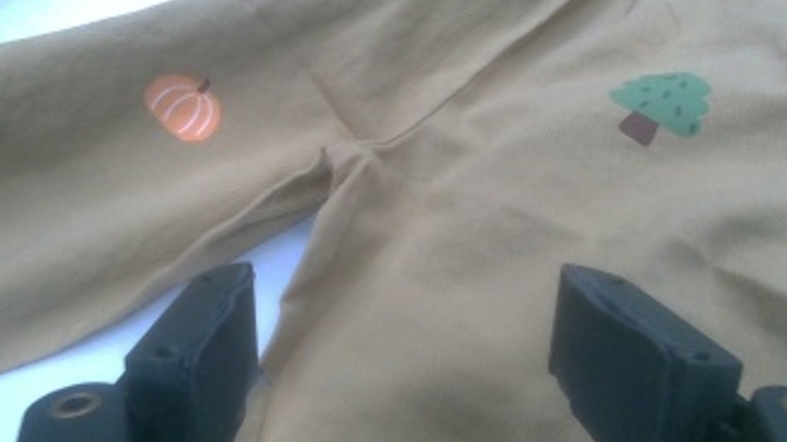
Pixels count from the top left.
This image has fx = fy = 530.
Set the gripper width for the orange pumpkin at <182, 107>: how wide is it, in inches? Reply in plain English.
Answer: A grasp on the orange pumpkin at <182, 107> requires a jaw opening of about 1in.
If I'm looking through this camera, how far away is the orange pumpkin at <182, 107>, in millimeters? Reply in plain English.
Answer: The distance between the lens and the orange pumpkin at <182, 107> is 191mm.
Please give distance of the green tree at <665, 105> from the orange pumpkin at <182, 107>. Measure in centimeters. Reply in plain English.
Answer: The orange pumpkin at <182, 107> lies at a distance from the green tree at <665, 105> of about 17cm.
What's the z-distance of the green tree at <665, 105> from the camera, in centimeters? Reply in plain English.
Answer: The distance between the lens and the green tree at <665, 105> is 17cm.
